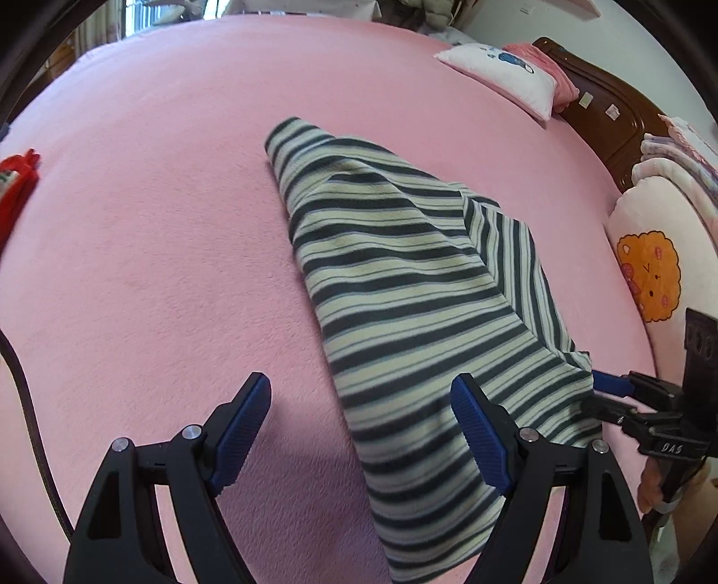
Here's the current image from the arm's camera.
1. From the camera's point of view, is point [264, 127] more than 17 cm away? True or false?
True.
2. Depth to point [304, 387], please. Give it in cm. Just the number.
16.1
3. Please identify which of point [510, 189] and point [128, 334] is nearest the camera.
point [128, 334]
4. Depth ordering question: point [274, 224] in front of point [316, 413] relative to the camera? True or false?
False.
